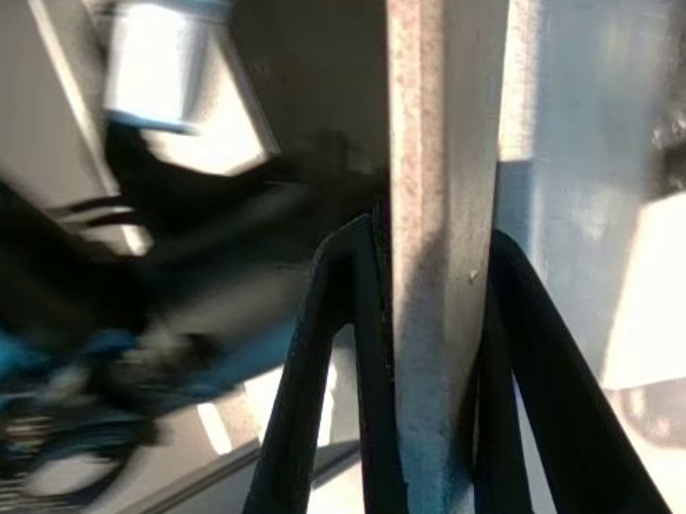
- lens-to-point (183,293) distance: 28.2 cm
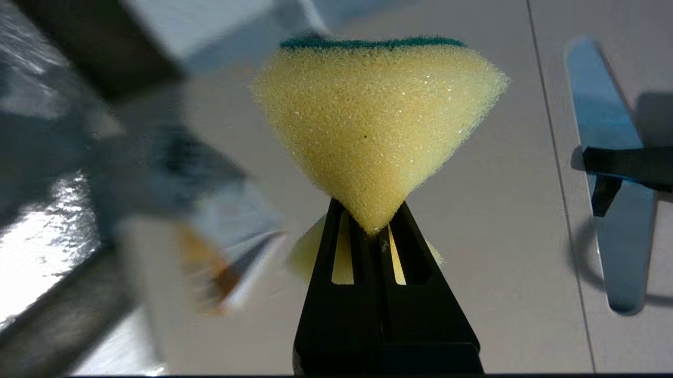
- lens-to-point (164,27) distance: 35.8 cm
